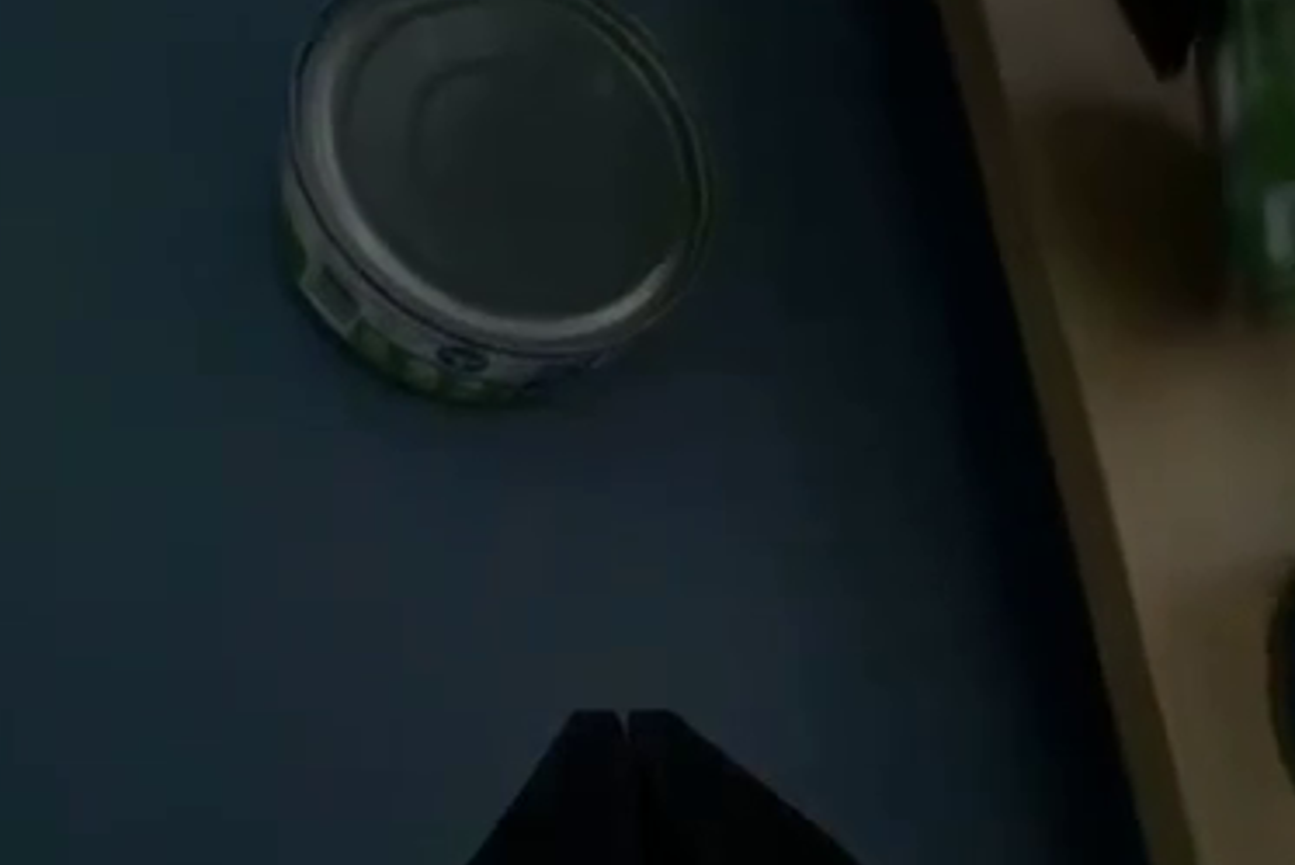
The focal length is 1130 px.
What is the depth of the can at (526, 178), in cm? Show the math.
Real span ≈ 8.5 cm
Edges: (282, 178), (706, 178)
Span in pixels = 706 - 282 = 424 px
Distance from the camera = focal length × real span / span in pixels = 1130 × 8.5 / 424 = 22.7 cm
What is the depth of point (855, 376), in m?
0.275
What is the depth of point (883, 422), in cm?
27.4
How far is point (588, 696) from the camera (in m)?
0.232
